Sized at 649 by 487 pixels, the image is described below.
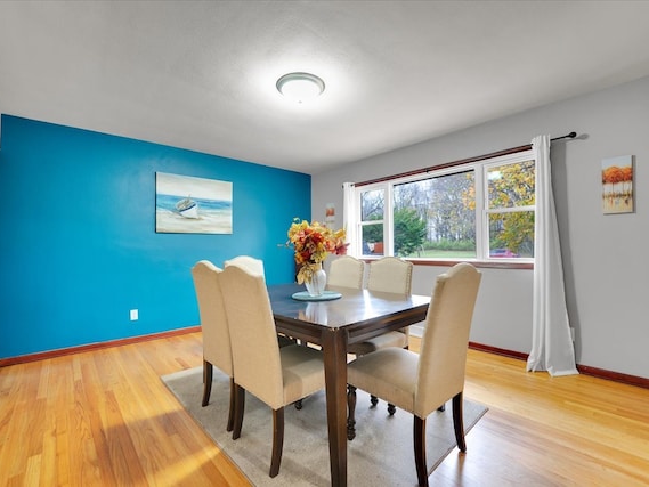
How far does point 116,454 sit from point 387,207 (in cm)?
357

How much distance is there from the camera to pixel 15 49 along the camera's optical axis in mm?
1833

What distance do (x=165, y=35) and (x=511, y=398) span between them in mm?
3214

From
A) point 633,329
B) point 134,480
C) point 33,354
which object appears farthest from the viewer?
point 33,354

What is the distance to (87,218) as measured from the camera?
3119mm

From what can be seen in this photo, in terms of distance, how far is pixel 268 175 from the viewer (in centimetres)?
464

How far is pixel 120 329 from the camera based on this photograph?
10.8 feet

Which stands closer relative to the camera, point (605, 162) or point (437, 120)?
point (605, 162)

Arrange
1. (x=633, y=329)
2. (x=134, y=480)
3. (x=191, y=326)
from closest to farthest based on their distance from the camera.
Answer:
(x=134, y=480)
(x=633, y=329)
(x=191, y=326)

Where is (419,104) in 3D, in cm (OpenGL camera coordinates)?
(81, 120, -263)

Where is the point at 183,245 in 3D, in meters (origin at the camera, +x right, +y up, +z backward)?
(-1.78, -0.03, -3.77)

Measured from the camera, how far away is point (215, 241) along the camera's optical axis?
4038 millimetres

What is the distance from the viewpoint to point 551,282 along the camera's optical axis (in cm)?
256

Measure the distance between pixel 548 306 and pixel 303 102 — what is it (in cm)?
266

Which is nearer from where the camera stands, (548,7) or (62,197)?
(548,7)

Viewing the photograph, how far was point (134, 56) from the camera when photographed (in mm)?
1917

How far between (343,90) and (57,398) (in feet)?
10.2

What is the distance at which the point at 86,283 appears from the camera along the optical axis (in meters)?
3.11

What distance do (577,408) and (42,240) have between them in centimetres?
460

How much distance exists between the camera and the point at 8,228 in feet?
8.95

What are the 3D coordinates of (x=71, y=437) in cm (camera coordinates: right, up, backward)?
(-144, -110, -170)

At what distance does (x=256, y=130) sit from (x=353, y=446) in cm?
290
